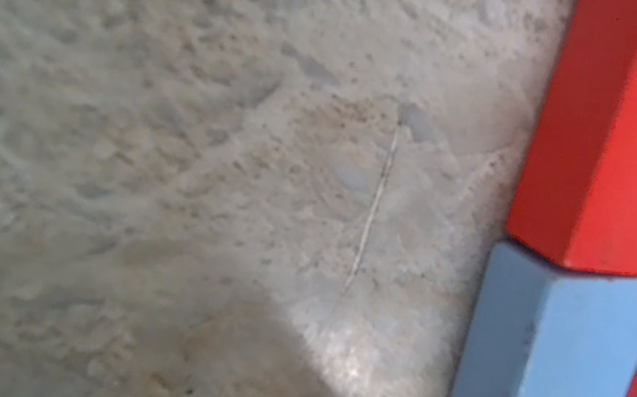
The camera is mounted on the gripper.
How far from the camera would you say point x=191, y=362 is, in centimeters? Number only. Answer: 8.0
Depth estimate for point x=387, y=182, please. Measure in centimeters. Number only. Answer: 8.1
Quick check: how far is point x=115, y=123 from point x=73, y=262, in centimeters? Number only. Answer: 1.8
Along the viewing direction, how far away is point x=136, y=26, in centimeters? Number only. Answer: 6.4
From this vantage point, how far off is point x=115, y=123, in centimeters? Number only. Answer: 6.7
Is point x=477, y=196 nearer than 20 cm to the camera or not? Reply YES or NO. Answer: YES
